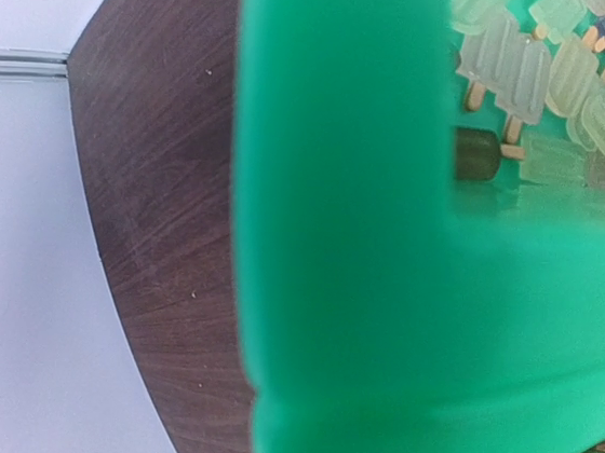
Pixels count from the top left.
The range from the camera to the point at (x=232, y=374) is 0.259 m.
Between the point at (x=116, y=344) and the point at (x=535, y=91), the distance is 0.427 m.
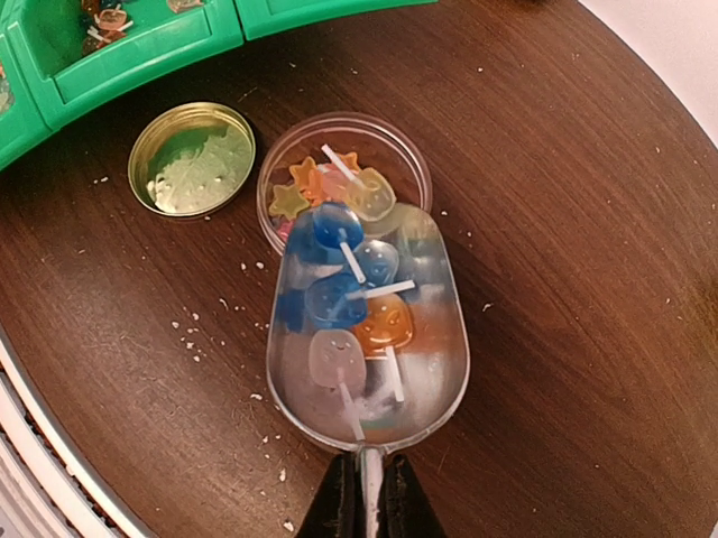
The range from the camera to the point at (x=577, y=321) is 0.243 m.
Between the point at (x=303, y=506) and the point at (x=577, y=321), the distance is 0.219 m.
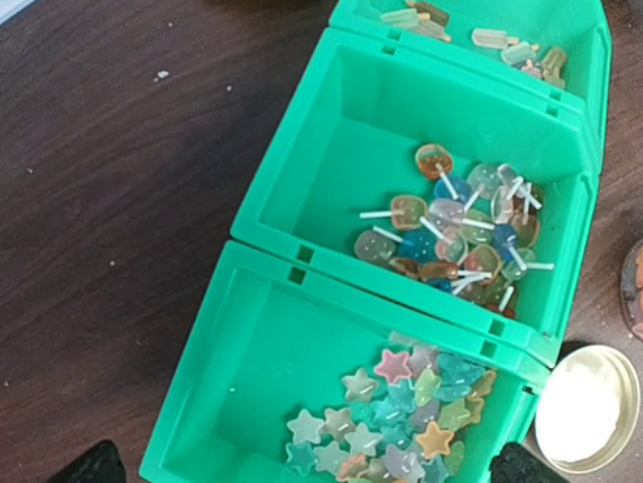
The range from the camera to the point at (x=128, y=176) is 0.280 m.
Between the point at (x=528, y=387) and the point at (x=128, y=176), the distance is 0.280 m.
